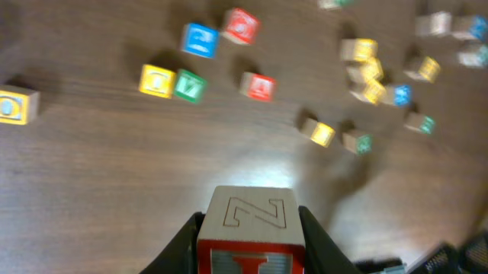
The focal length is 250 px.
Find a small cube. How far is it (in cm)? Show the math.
Location: (158, 77)
Edges: (141, 77), (173, 85)
Apparent size = sqrt((173 - 141)^2 + (85 - 77)^2) = 33 px
Physical size: about 3.4 cm
Distance = focal length * physical size / apparent size = 250 * 3.4 / 33 = 25.8 cm
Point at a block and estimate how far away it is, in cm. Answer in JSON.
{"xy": [249, 239], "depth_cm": 6.9}
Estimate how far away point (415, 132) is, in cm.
51.8
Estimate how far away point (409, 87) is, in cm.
47.0
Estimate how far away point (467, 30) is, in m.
0.448
